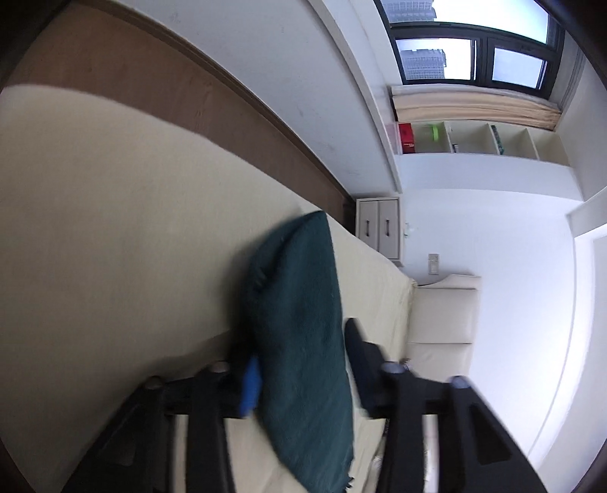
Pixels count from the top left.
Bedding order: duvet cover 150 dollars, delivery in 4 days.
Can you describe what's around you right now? I'm in what looks like a bedroom, with my gripper over a wide cream-coloured bed surface. A dark green piece of fabric lies between my fingers. Further back there is a padded headboard, a small bedside cabinet, some shelves and a window.
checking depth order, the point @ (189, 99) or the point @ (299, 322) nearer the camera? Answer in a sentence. That's the point @ (299, 322).
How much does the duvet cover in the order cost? 150 dollars
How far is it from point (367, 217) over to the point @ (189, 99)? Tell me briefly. About 1726 millimetres.
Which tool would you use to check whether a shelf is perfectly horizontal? A spirit level
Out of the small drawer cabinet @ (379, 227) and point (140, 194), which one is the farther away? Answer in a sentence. I think the small drawer cabinet @ (379, 227).
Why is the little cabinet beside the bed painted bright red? It isn't red; the cabinet beside the bed is a pale, off-white colour.
